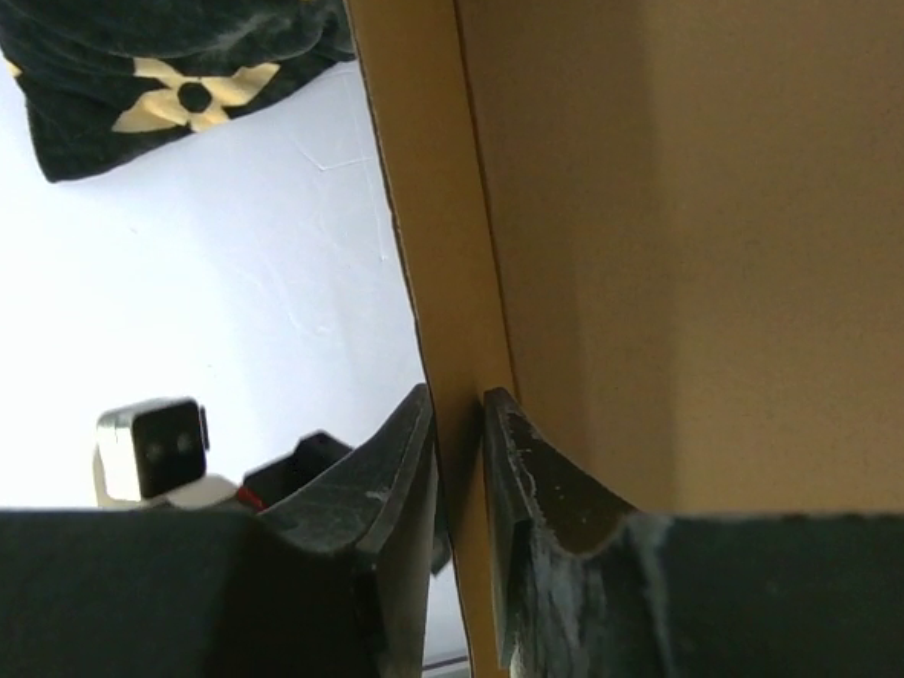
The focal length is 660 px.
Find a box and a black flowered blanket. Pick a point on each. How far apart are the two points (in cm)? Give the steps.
Box: pixel (744, 150), depth ≈ 17.0 cm
Black flowered blanket: pixel (164, 35), depth ≈ 48.7 cm
Gap in the image plane ≈ 33.9 cm
Depth gap = 48.7 - 17.0 = 31.7 cm
Straight-line distance = sqrt(gap in the image plane^2 + depth gap^2) = sqrt(33.9^2 + 31.7^2) = 46.4 cm
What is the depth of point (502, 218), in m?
0.178
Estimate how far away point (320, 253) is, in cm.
66.0
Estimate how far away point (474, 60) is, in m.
0.173
